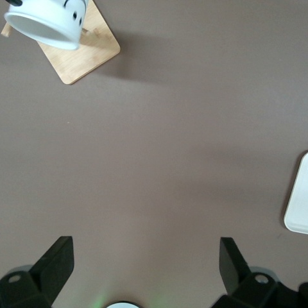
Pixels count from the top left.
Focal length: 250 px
What is the fingertip distance to the cup at pixel (44,23)? Report lengths in cm.
=> The gap is 30.4 cm.
